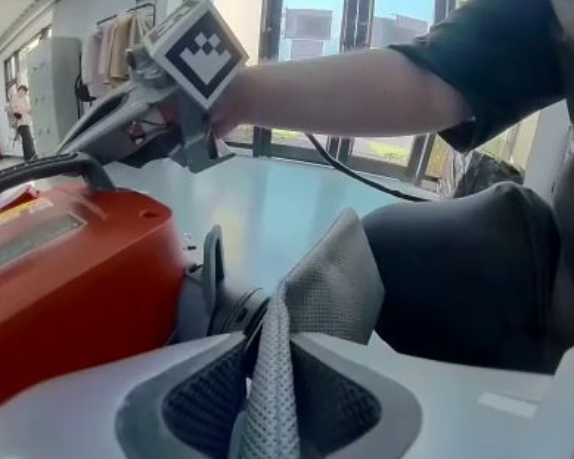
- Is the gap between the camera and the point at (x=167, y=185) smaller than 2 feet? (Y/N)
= N.
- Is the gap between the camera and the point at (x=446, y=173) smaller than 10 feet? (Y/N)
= Y.
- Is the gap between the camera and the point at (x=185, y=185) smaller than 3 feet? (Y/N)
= N.
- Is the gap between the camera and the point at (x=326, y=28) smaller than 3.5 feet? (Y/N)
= N.
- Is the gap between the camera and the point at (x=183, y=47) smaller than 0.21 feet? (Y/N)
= N.
